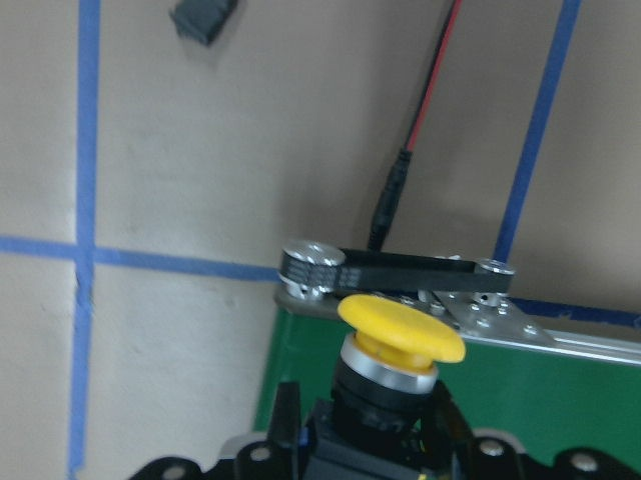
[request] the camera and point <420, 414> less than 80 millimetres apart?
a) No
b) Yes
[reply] a
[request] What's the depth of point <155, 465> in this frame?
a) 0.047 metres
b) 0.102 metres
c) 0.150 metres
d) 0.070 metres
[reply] b
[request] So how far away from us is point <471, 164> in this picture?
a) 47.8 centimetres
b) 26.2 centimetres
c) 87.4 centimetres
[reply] b
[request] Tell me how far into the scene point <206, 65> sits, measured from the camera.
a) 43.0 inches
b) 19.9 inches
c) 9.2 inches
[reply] c
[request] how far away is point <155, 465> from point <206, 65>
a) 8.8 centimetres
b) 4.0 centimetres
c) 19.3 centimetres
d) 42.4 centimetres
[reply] c
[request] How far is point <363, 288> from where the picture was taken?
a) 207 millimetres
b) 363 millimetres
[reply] a
